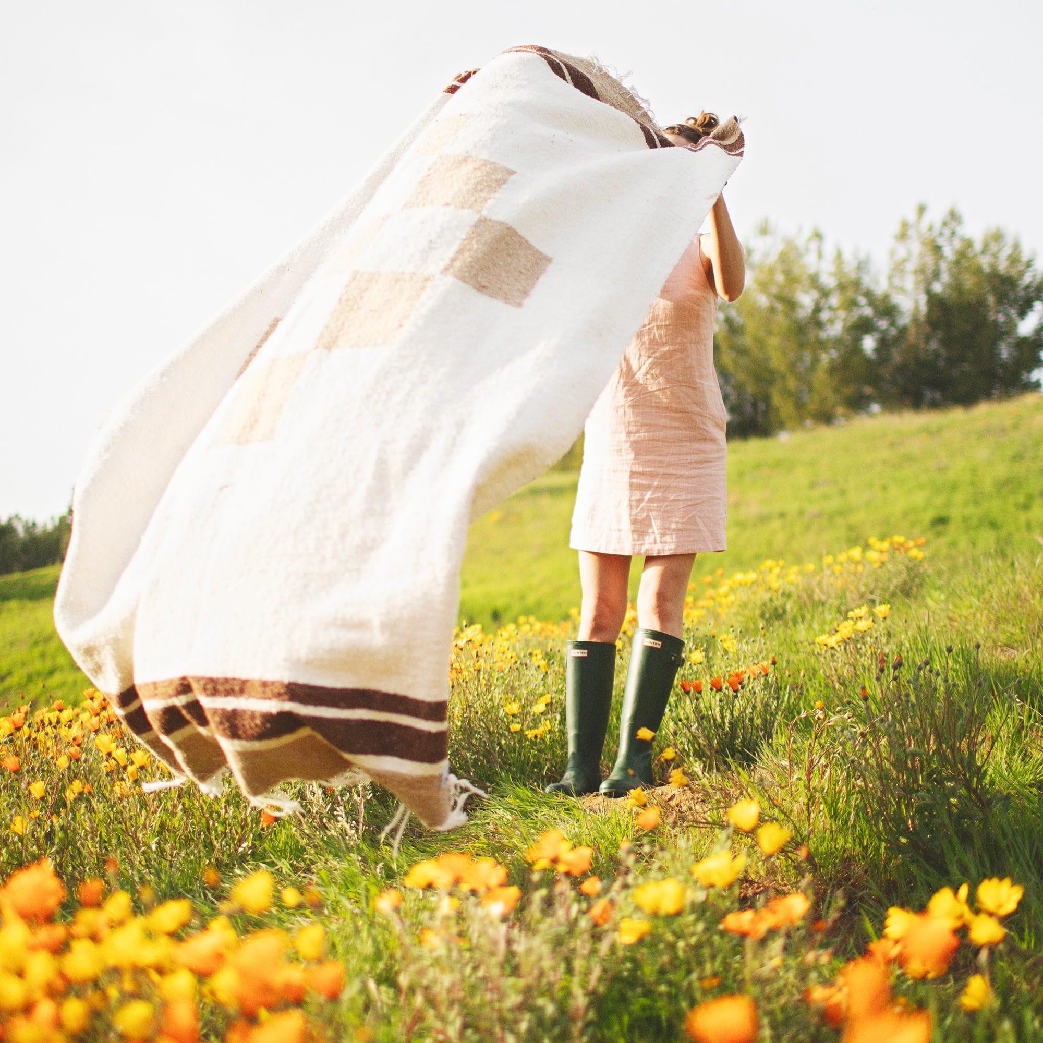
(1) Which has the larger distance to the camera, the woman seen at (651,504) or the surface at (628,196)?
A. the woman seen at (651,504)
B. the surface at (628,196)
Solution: A
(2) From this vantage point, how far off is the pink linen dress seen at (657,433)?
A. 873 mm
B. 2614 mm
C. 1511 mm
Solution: B
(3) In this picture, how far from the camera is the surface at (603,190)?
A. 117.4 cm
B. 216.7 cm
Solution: B
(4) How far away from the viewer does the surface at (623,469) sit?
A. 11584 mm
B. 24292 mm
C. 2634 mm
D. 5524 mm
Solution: C
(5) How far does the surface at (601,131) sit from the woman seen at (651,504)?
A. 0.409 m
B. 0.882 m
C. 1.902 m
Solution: B
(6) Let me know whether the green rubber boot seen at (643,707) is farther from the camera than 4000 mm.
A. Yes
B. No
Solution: B
